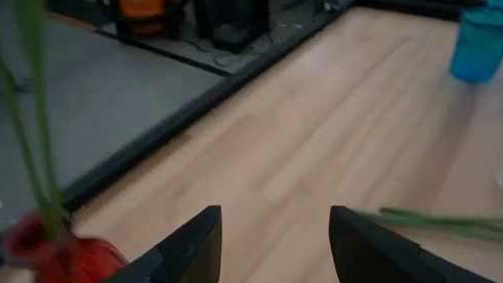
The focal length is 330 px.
Along the horizontal axis, is the gripper to the left of the red vase near 74,261? Return JSON.

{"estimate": false}

Say left or right: where is the gripper relative to the blue vase near 492,23 in the picture? Return JSON.

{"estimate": "left"}

Seen from the camera, does the blue vase near 492,23 have to move closer or farther to get over to the red vase near 74,261? Return JSON.

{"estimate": "closer"}

Looking from the red vase near 74,261 in the image, is the blue vase near 492,23 up or down? Return JSON.

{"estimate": "up"}

